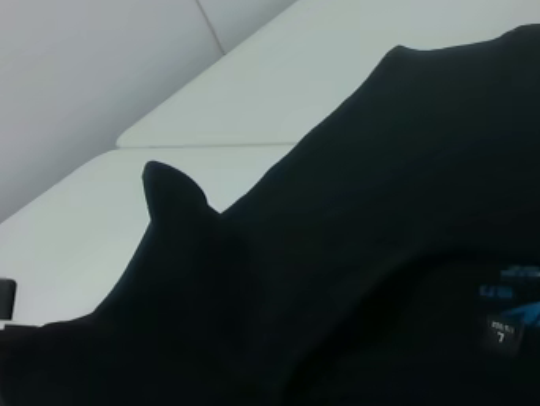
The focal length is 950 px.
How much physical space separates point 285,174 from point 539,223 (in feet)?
0.704

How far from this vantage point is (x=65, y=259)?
677 millimetres

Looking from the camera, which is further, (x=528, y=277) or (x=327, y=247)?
(x=327, y=247)

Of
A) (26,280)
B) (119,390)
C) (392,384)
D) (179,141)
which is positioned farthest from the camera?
(179,141)

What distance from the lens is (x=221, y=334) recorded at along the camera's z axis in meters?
0.471

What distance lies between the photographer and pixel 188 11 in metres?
0.970

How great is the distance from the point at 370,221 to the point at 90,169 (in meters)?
0.393

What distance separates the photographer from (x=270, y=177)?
24.57 inches

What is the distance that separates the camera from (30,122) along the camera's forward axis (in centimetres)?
87.9

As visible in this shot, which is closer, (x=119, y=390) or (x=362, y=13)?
(x=119, y=390)

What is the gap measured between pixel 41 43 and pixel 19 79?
0.040 m

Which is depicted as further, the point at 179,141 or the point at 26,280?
the point at 179,141

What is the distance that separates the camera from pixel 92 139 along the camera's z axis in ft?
3.016

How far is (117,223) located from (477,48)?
28.3 cm

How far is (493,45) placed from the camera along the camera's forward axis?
0.653m

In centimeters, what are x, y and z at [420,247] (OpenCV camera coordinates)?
(7.3, 2.2, 46.4)

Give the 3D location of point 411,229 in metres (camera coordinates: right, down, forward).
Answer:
(0.072, 0.014, 0.484)

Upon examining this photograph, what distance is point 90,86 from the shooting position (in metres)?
0.913

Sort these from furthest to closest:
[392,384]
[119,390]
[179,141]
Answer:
[179,141], [119,390], [392,384]

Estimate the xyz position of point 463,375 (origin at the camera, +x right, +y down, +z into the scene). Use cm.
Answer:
(7.4, 6.6, 36.5)

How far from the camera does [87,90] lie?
0.911 metres

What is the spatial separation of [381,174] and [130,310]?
0.163m

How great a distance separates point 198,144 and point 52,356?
0.966 feet
